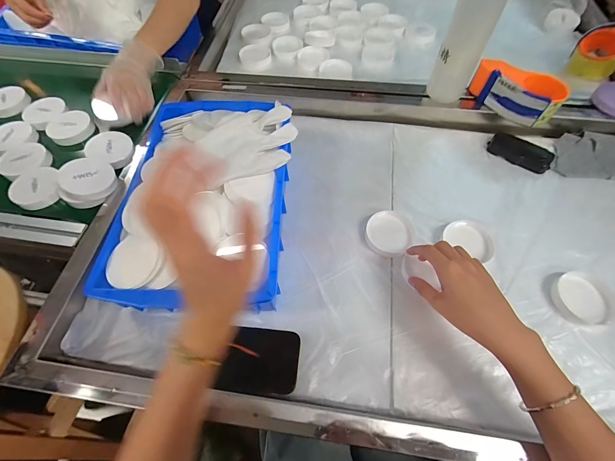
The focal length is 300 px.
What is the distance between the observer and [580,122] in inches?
22.51

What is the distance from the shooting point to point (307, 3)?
884 mm

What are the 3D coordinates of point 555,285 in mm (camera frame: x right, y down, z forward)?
(358, 80, 430)

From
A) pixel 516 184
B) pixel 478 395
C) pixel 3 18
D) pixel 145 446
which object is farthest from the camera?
pixel 3 18

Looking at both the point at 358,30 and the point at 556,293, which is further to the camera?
the point at 358,30

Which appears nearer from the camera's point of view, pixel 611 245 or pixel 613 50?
pixel 611 245

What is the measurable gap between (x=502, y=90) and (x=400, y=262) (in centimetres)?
38.0

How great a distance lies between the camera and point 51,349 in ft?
1.243

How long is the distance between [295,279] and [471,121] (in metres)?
0.494

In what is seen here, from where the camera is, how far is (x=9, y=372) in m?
0.361

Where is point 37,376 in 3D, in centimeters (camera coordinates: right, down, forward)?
(-32.2, 17.4, 35.5)

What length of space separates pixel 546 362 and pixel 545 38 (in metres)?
0.890

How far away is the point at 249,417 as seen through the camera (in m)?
0.331

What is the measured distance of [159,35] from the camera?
0.632m

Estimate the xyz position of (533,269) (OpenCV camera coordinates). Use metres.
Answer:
(0.350, 0.060, 0.461)

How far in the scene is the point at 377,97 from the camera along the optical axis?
0.618 metres

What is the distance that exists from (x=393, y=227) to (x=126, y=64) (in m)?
0.601

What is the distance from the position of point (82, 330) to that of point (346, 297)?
365mm

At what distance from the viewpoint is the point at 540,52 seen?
2.598 feet

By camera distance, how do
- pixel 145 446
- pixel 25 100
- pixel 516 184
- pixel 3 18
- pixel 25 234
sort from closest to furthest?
pixel 145 446, pixel 25 234, pixel 516 184, pixel 25 100, pixel 3 18

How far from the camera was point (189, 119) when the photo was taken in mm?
490

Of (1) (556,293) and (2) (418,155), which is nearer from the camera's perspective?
(1) (556,293)

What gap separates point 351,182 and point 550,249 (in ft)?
1.099
